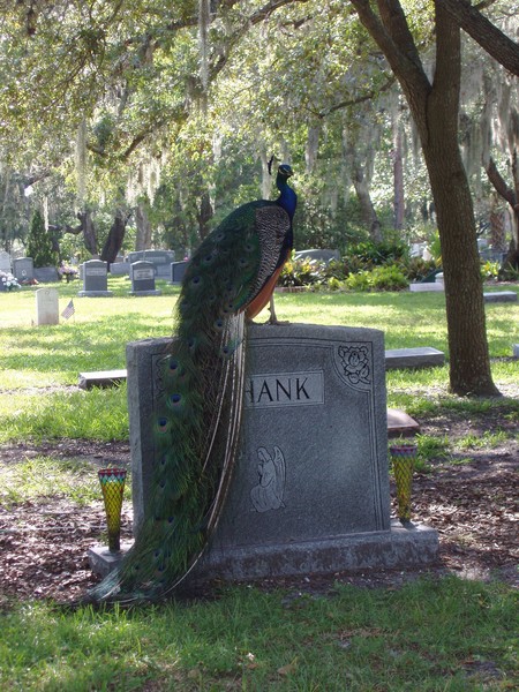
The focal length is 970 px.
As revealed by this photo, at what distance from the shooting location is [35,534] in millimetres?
5355

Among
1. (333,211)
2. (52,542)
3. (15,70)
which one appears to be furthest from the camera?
(333,211)

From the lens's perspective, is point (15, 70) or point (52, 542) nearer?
point (52, 542)

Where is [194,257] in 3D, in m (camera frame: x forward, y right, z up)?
(4.80, -0.32, 0.44)

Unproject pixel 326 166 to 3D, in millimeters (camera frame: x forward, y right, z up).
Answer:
(25000, 1737, 4617)

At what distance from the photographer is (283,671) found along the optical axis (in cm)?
346

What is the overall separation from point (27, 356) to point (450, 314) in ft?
20.7

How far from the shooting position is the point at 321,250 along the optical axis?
2806 centimetres

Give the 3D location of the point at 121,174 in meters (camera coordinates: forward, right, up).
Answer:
(14.38, -2.04, 2.54)

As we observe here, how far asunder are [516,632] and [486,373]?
5339mm

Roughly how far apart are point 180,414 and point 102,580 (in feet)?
2.70

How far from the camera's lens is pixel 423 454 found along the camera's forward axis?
7137 millimetres

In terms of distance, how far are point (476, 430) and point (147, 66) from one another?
6632 mm

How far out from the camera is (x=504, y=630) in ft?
12.7

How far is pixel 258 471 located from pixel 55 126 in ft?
23.3

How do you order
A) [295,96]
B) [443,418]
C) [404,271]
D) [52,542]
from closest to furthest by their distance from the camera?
[52,542] → [443,418] → [295,96] → [404,271]

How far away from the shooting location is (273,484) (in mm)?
4844

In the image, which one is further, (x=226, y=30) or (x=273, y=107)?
(x=273, y=107)

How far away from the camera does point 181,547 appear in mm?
4246

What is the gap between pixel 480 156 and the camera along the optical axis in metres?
22.0

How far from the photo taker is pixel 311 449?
4.91 metres

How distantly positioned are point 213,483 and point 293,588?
603 mm
